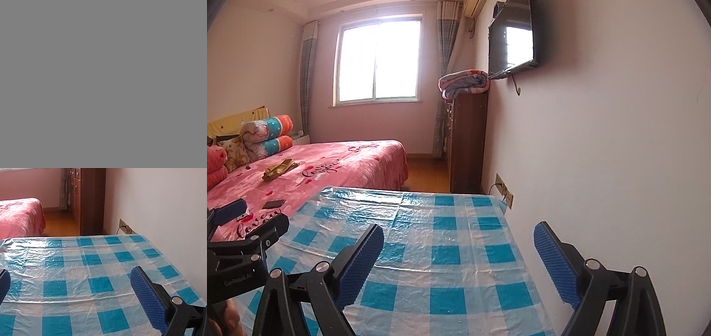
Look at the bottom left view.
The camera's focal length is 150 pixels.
**Question:** Note to self: check how much farther the blue-and-white checked plastic cloth seen at <72, 263> is from the camera than pixel <41, 315>. Use cm. Number only.
**Answer:** 16.8

**Question:** how far is it the brown cabinet seen at <89, 195> to the socket seen at <126, 229>
Use cm. Number only.
**Answer:** 67.6

**Question:** What distance is the socket seen at <126, 229> from the camera at, in cm? Number only.
**Answer:** 133.0

